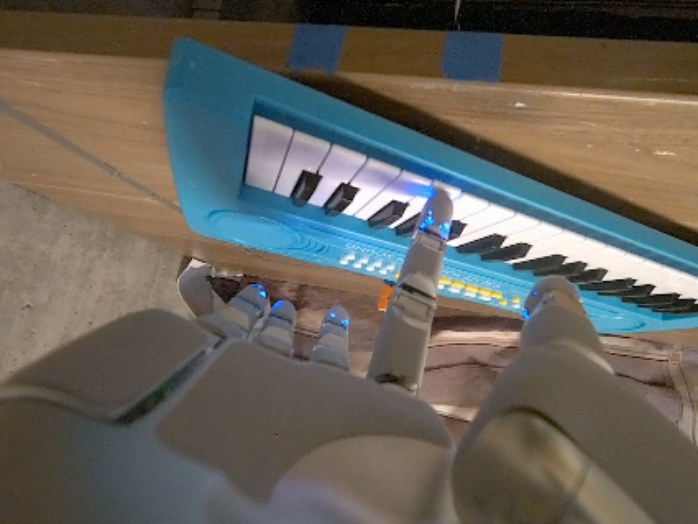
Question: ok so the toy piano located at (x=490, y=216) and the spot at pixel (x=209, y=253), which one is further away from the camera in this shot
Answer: The spot at pixel (x=209, y=253).

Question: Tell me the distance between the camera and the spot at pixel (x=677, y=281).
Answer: 23.3 cm.

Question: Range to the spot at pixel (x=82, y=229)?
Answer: 58.4 cm.

